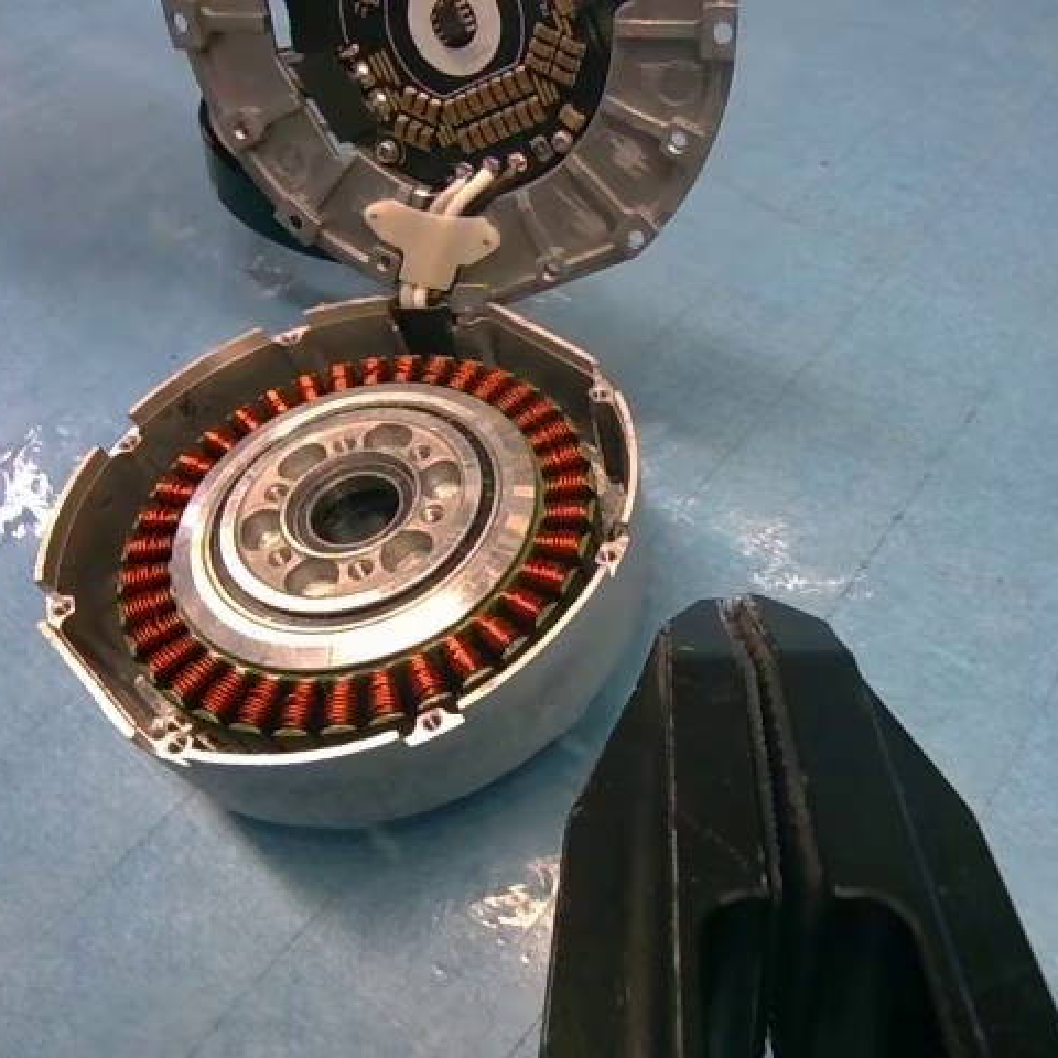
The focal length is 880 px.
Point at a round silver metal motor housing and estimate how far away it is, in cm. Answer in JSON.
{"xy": [292, 589], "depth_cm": 14.1}
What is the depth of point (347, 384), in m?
0.17
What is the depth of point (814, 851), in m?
0.06
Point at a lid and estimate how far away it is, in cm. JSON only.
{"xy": [505, 142], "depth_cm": 16.0}
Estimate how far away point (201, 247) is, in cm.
25.0
